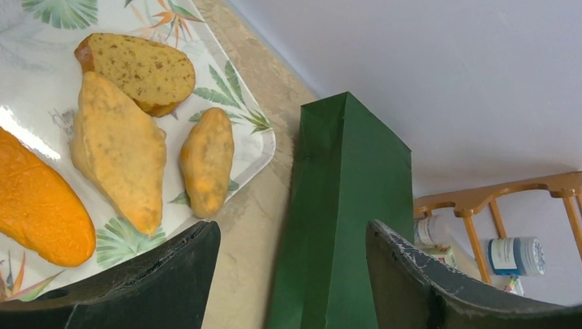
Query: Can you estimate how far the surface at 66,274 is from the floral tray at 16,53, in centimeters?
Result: 21.2 centimeters.
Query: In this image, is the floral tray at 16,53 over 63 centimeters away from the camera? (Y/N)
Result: N.
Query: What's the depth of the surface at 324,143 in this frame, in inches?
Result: 18.7 inches.
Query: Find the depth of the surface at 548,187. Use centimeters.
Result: 52.7 centimeters.
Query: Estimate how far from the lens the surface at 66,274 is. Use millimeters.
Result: 325 millimeters.
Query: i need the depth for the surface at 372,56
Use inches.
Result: 21.0 inches.
